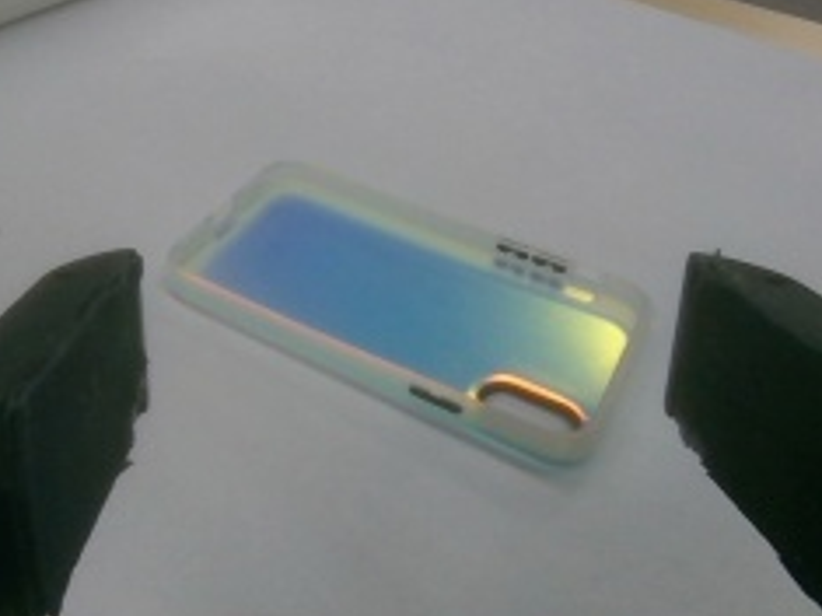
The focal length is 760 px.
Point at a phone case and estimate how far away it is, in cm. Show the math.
Position in the image: (435, 309)
Edges: (202, 222), (615, 388)
Size in pixels = sqrt((615 - 202)^2 + (388 - 222)^2) = 445 px
Physical size ≈ 14.8 cm
Depth = focal length * physical size / size in pixels = 760 * 14.8 / 445 = 25.3 cm
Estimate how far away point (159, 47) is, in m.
0.376
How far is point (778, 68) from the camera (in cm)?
36.2
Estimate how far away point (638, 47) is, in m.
0.378
